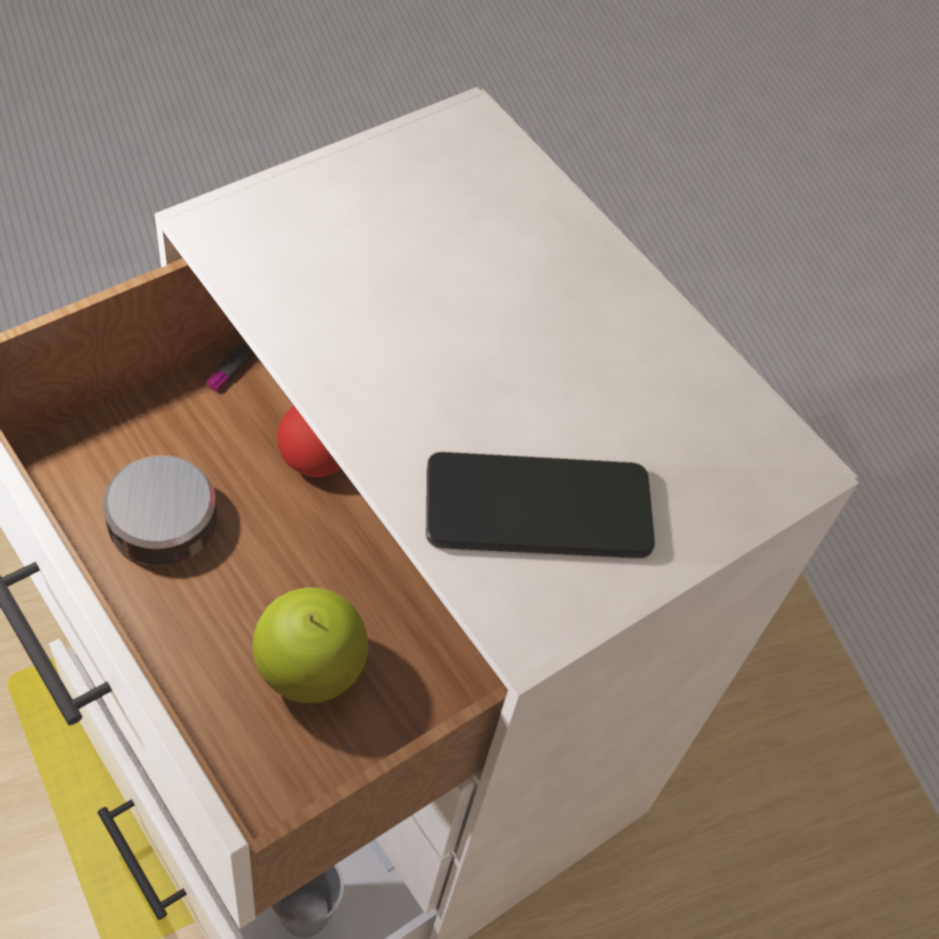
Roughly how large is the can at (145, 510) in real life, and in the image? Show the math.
Actual size ≈ 8.3 cm
Edges: (104, 514), (215, 506)
Size in pixels = √((215 − 104)² + (514 − 506)²) = 111 px
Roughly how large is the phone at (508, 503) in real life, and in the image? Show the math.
Actual size ≈ 15.2 cm
Edges: (427, 499), (651, 510)
Size in pixels = √((651 − 427)² + (510 − 499)²) = 224 px
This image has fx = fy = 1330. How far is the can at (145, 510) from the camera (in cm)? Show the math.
Depth = focal length × actual size / size in pixels = 1330 × 8.3 / 111 = 99.5 cm
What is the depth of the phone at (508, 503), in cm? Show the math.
Depth = focal length × actual size / size in pixels = 1330 × 15.2 / 224 = 90.2 cm
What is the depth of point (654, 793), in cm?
144.0
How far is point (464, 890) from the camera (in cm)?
119.8
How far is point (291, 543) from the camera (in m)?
1.058
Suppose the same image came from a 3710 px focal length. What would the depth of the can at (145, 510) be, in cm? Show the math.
Depth = focal length × actual size / size in pixels = 3710 × 8.3 / 111 = 277.4 cm
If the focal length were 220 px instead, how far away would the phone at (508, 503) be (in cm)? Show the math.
Depth = focal length × actual size / size in pixels = 220 × 15.2 / 224 = 14.9 cm
